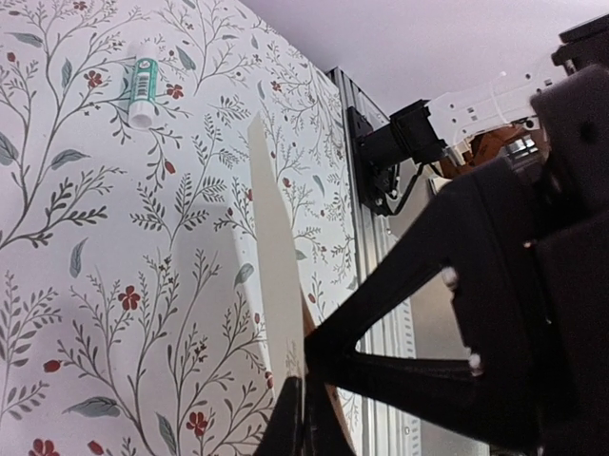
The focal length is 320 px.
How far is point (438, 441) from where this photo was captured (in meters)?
0.381

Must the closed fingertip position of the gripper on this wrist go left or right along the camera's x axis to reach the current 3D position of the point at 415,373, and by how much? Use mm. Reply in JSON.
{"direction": "right", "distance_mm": 31}

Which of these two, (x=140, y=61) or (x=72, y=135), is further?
(x=140, y=61)

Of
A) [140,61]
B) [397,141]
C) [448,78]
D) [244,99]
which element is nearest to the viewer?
[140,61]

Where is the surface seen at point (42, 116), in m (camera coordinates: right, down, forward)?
(-0.167, -0.069, 0.155)

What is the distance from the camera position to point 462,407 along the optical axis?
63 millimetres

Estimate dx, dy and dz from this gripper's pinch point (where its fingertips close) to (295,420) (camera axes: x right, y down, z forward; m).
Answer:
(-0.002, -0.005, -0.026)

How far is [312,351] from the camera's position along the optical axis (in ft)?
0.349

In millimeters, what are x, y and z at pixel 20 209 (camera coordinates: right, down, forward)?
(-156, -8, 133)

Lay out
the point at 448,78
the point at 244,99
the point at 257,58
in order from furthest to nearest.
the point at 448,78, the point at 257,58, the point at 244,99

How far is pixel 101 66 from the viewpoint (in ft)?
0.654

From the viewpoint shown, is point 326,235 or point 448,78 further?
point 448,78

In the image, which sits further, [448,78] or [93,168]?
[448,78]

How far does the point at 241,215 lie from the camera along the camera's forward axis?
0.264 metres

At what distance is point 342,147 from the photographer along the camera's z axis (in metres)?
0.459

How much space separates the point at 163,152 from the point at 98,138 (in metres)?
0.052

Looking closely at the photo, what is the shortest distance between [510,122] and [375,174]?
22.3 centimetres

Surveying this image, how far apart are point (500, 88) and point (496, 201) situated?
0.310m

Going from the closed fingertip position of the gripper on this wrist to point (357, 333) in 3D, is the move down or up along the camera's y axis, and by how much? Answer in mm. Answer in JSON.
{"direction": "up", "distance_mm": 18}

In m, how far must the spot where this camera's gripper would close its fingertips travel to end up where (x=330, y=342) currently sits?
0.017

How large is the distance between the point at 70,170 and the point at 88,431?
0.152 meters

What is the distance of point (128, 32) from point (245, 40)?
176mm

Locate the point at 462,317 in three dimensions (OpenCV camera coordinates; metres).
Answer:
(0.035, 0.020, 0.062)

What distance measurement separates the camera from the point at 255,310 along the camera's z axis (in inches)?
9.44

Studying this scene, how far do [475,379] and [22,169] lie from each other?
22.6 cm

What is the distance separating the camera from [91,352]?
0.141m

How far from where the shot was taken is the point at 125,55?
0.722ft
